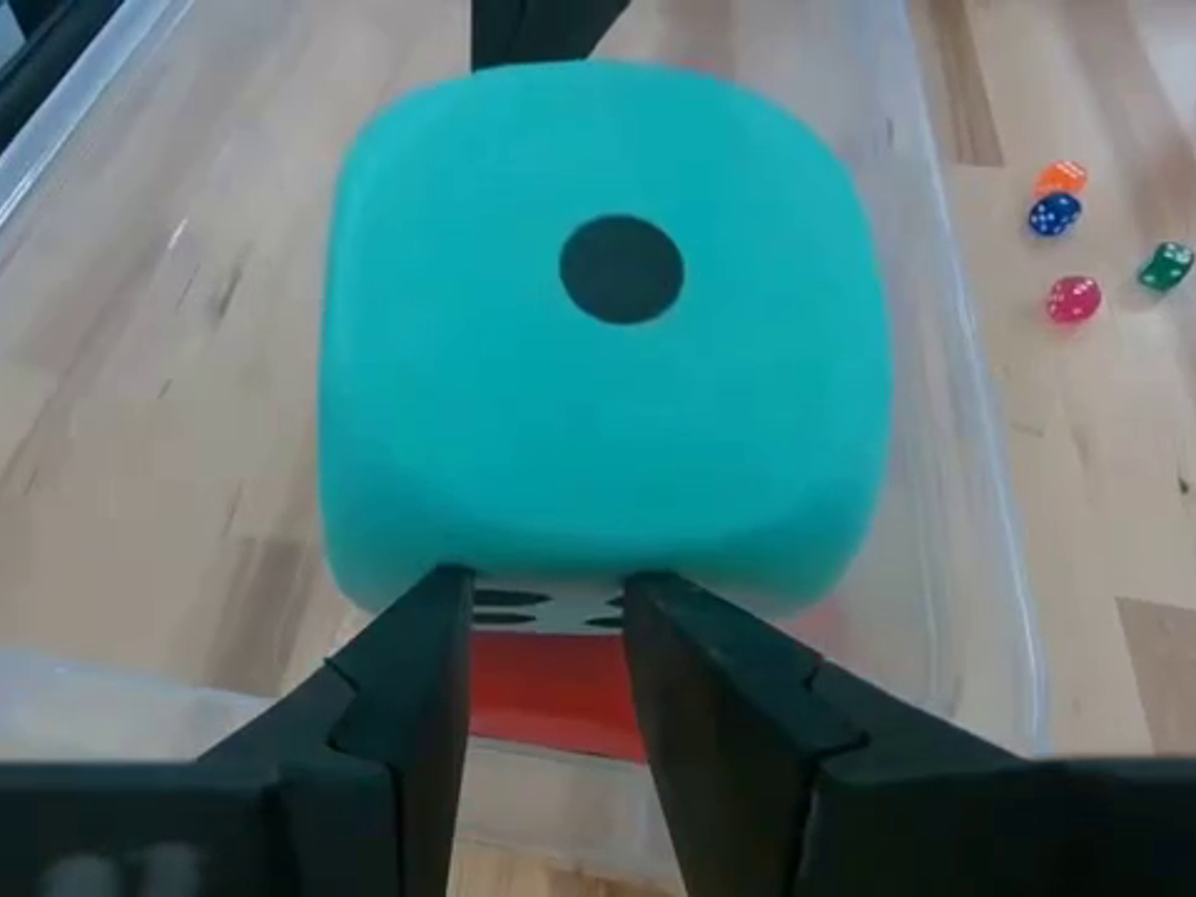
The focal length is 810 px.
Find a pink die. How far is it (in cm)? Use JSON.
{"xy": [1077, 290], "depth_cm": 33.7}
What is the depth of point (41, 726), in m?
0.255
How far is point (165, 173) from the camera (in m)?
0.411
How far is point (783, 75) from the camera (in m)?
0.447
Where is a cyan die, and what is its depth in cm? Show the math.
Position in the image: (606, 345)
Endpoints: (322, 335), (888, 338)
Size in the image = √((888 − 322)² + (338 − 335)²) = 566 px
Actual size ≈ 7.9 cm
Depth = focal length × actual size ÷ size in the image = 810 × 7.9 ÷ 566 = 11.3 cm
